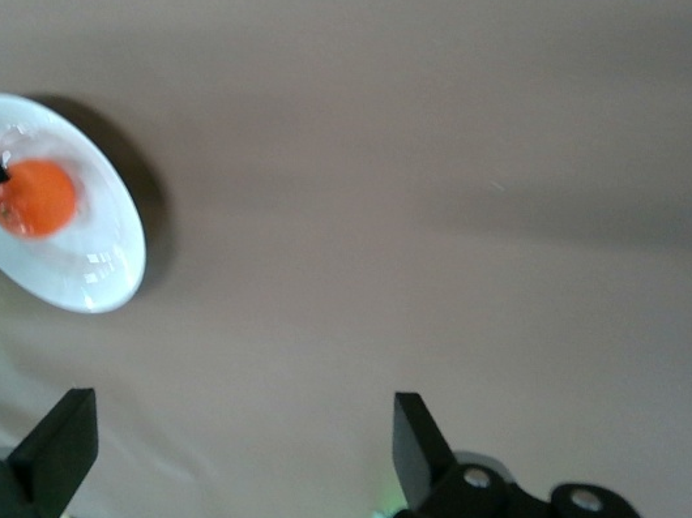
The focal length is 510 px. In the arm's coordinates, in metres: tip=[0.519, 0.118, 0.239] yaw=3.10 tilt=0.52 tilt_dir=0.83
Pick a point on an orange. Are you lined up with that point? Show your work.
Orange: at (33, 196)
Going straight down, the gripper lands at: (379, 146)
Gap right in the picture ≈ -0.287 m
Gap up in the picture ≈ -0.060 m
Picture right, in the arm's axes = (cos(yaw), sin(yaw)) = (cos(3.10), sin(3.10)) = (-0.999, 0.042)
Picture up, in the arm's axes = (-sin(yaw), cos(yaw)) = (-0.042, -0.999)
Move = gap right × picture right + gap up × picture up = -0.287 × (-0.999, 0.042) + (-0.060) × (-0.042, -0.999) = (0.289, 0.048) m
Target = tip + move = (0.519, 0.118) + (0.289, 0.048) = (0.808, 0.166) m
Distance to move = √(0.289² + 0.048²) = 0.293 m
Lined up (within 0.02 m)? 0.293 ≥ 0.02, so no
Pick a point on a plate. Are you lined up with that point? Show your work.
Plate: at (89, 270)
Going straight down, the gripper lands at: (379, 146)
Gap right in the picture ≈ -0.281 m
Gap up in the picture ≈ -0.162 m
Picture right, in the arm's axes = (cos(yaw), sin(yaw)) = (cos(3.10), sin(3.10)) = (-0.999, 0.042)
Picture up, in the arm's axes = (-sin(yaw), cos(yaw)) = (-0.042, -0.999)
Move = gap right × picture right + gap up × picture up = -0.281 × (-0.999, 0.042) + (-0.162) × (-0.042, -0.999) = (0.288, 0.150) m
Target = tip + move = (0.519, 0.118) + (0.288, 0.150) = (0.807, 0.268) m
Distance to move = √(0.288² + 0.150²) = 0.325 m
Lined up (within 0.02 m)? 0.325 ≥ 0.02, so no
